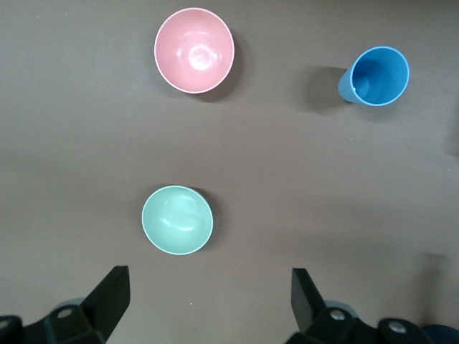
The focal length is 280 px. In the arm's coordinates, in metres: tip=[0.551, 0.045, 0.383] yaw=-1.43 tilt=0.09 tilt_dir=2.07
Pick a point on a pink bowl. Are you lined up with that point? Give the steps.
Pink bowl: pixel (193, 43)
Where the gripper would land: (240, 174)
Error right in the picture ≈ -0.081 m
Error up in the picture ≈ 0.243 m
Picture right, in the arm's axes = (cos(yaw), sin(yaw)) = (cos(-1.43), sin(-1.43)) = (0.140, -0.990)
Picture up, in the arm's axes = (-sin(yaw), cos(yaw)) = (0.990, 0.140)
Move = error right × picture right + error up × picture up = -0.081 × (0.140, -0.990) + 0.243 × (0.990, 0.140) = (0.229, 0.114) m
Goal = tip + move = (0.551, 0.045) + (0.229, 0.114) = (0.780, 0.159) m
Distance to move = √(0.229² + 0.114²) = 0.256 m
Lined up (within 0.02 m)? 0.256 ≥ 0.02, so no
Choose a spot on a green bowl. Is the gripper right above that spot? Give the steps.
Green bowl: pixel (177, 218)
Where the gripper would land: (240, 174)
Error right in the picture ≈ -0.128 m
Error up in the picture ≈ -0.090 m
Picture right, in the arm's axes = (cos(yaw), sin(yaw)) = (cos(-1.43), sin(-1.43)) = (0.140, -0.990)
Picture up, in the arm's axes = (-sin(yaw), cos(yaw)) = (0.990, 0.140)
Move = error right × picture right + error up × picture up = -0.128 × (0.140, -0.990) + (-0.090) × (0.990, 0.140) = (-0.107, 0.114) m
Goal = tip + move = (0.551, 0.045) + (-0.107, 0.114) = (0.444, 0.159) m
Distance to move = √((-0.107)² + 0.114²) = 0.156 m
Lined up (within 0.02 m)? 0.156 ≥ 0.02, so no
